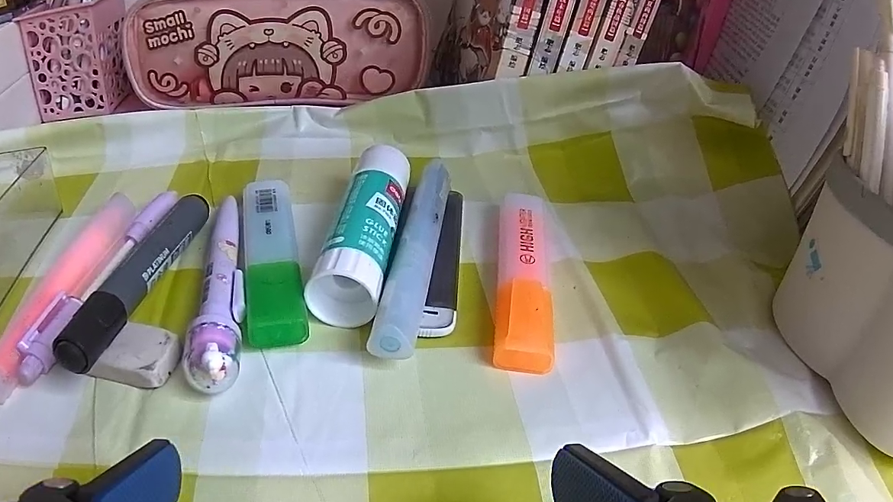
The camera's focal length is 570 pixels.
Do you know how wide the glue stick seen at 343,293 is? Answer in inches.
about 1 inch
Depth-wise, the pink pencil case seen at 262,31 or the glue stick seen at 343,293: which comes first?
the glue stick
